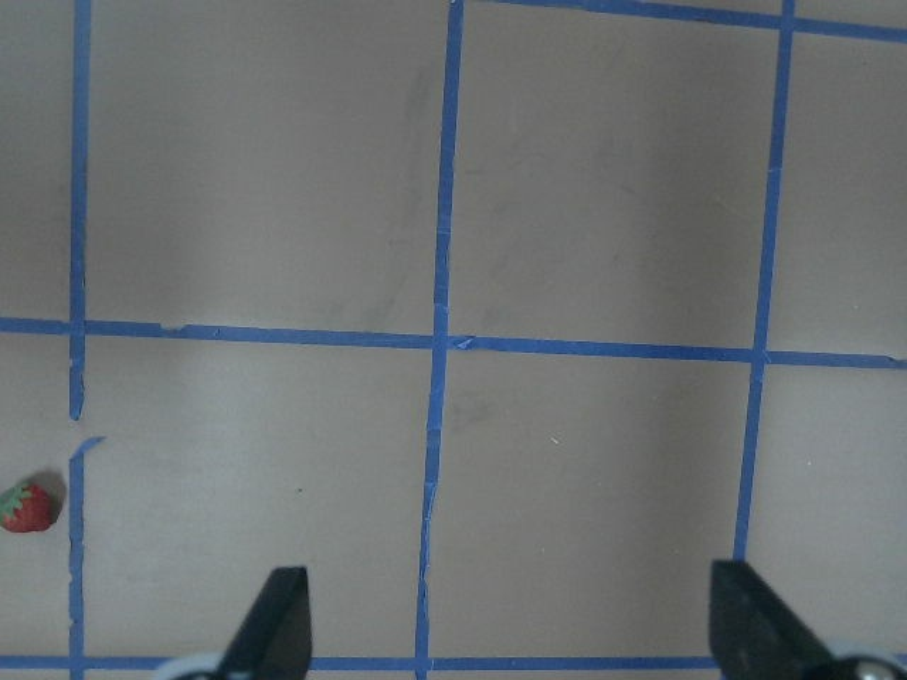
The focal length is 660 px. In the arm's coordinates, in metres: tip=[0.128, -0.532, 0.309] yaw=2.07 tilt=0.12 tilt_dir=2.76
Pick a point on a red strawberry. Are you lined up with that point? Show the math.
Red strawberry: pixel (26, 502)
Where the gripper would land: (436, 413)
Gap right in the image ≈ -0.271 m
Gap up in the image ≈ -0.047 m
Image right, in the arm's axes = (cos(yaw), sin(yaw)) = (cos(2.07), sin(2.07)) = (-0.479, 0.878)
Image up, in the arm's axes = (-sin(yaw), cos(yaw)) = (-0.878, -0.479)
Move = gap right * image right + gap up * image up = -0.271 * (-0.479, 0.878) + (-0.047) * (-0.878, -0.479) = (0.171, -0.215) m
Target = tip + move = (0.128, -0.532) + (0.171, -0.215) = (0.299, -0.747) m
Distance to move = sqrt(0.171^2 + (-0.215)^2) = 0.275 m
Lined up (within 0.02 m)? 0.275 >= 0.02, so no
